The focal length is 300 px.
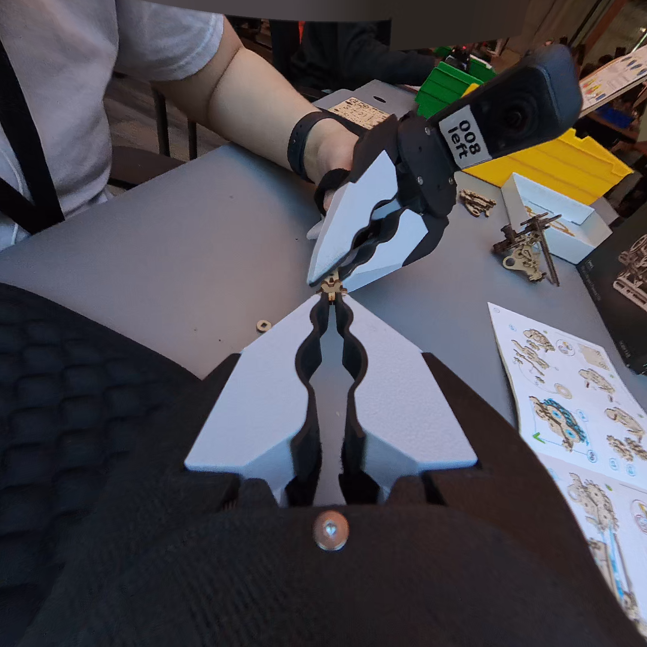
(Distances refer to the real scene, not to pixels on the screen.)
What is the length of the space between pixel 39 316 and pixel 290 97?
30.4 centimetres

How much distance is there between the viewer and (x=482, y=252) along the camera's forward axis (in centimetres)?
37.5

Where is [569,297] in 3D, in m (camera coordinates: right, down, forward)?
(0.310, -0.034, 0.365)

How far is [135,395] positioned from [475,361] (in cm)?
24.1

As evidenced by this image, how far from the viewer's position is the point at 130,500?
0.060m

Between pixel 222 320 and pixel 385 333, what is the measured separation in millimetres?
138

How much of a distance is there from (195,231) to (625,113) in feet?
15.068

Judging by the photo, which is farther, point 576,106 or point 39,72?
point 39,72

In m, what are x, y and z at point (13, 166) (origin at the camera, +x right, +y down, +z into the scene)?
(-0.178, -0.091, 0.181)

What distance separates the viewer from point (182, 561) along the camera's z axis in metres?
0.048

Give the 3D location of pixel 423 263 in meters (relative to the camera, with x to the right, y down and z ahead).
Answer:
(0.110, -0.066, 0.322)

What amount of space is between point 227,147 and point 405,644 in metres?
0.426

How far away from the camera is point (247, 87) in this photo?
0.320m

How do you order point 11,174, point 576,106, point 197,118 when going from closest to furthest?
point 576,106 → point 11,174 → point 197,118

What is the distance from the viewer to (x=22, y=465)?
121 mm

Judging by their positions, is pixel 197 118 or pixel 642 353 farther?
pixel 197 118

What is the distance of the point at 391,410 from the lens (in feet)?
0.248

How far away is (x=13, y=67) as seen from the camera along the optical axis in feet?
0.568

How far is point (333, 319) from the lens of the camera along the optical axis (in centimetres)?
22.5

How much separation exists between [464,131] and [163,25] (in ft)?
0.886

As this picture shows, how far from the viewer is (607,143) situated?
3083 mm

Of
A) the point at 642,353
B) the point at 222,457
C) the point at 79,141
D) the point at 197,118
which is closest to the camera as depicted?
the point at 222,457

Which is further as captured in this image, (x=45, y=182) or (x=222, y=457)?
(x=45, y=182)
